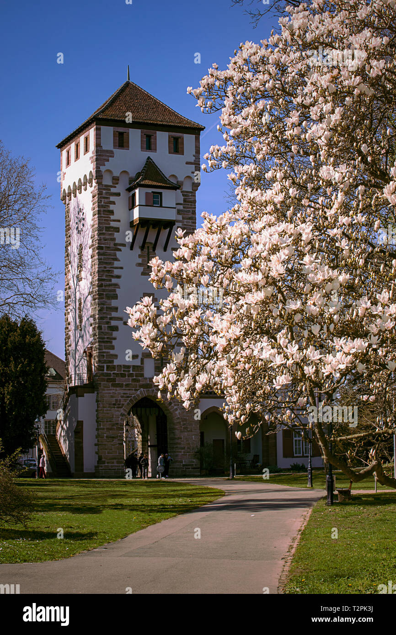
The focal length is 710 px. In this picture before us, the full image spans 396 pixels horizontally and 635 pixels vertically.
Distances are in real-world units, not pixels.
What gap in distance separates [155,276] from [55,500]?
14156 mm

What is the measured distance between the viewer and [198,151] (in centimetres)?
4062

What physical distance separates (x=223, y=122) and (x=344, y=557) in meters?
7.90

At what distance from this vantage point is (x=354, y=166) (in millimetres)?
11094

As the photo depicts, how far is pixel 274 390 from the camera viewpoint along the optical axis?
34.4ft

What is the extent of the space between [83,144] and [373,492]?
82.0ft

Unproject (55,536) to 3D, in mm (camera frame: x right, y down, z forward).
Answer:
(-2958, 4538, 14617)

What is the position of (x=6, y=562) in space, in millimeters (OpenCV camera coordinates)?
(-3158, 4031, 11625)

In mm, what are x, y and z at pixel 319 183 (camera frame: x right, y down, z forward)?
(1921, -2116, 11172)

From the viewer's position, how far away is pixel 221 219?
33.2ft

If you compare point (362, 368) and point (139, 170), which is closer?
point (362, 368)

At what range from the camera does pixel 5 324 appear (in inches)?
1412

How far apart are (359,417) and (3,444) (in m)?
19.0

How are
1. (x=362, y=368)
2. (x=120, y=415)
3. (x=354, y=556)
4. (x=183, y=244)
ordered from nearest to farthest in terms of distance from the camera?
(x=362, y=368)
(x=183, y=244)
(x=354, y=556)
(x=120, y=415)

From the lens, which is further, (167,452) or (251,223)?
(167,452)

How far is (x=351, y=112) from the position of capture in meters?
10.7

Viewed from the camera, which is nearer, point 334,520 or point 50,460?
point 334,520

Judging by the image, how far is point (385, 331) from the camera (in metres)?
8.30

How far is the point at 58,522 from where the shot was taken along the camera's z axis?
16797mm

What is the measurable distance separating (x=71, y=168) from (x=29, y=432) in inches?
615

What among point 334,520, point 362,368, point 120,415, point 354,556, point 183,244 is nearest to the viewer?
point 362,368

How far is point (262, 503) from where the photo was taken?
22.1m
